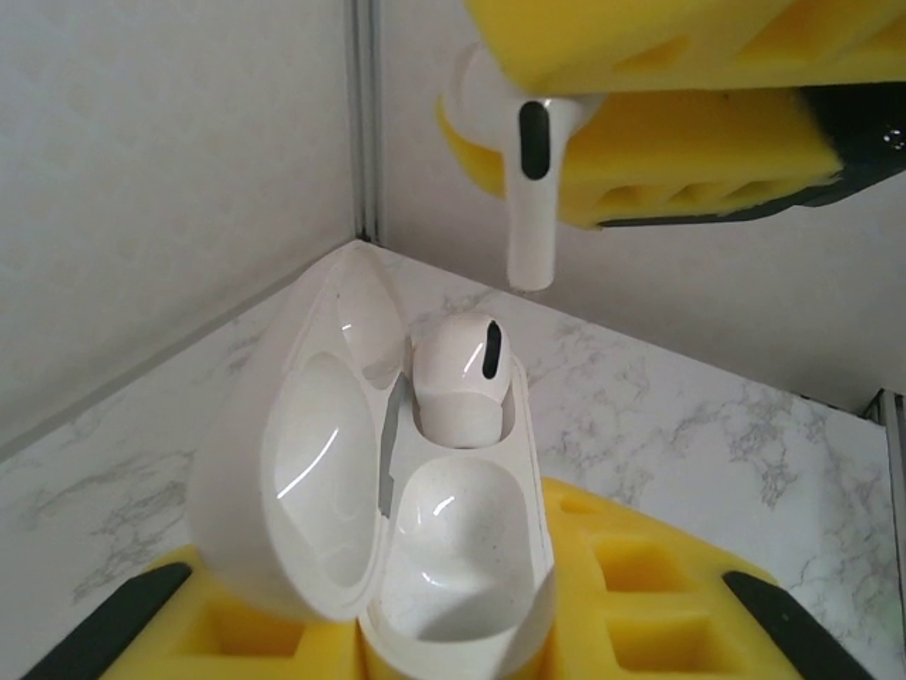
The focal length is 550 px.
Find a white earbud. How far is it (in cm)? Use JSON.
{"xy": [463, 361], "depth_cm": 8.0}
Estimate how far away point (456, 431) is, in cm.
7.7
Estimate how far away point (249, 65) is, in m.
0.604
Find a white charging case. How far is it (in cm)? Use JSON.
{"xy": [331, 516], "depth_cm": 5.8}
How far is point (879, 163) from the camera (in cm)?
8.5
